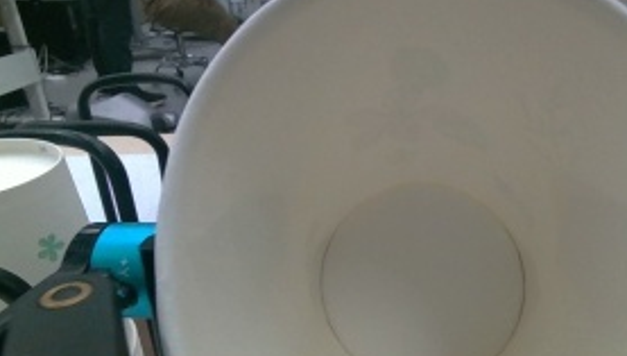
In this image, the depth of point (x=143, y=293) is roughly 8.5 cm.
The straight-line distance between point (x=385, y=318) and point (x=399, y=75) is 5.1 cm.
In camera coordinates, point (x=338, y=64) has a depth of 8.7 cm.
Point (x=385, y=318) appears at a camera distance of 10.4 cm.
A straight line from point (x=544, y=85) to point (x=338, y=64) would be 3.6 cm long.
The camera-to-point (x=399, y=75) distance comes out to 9.1 cm.
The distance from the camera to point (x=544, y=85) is 8.2 cm.
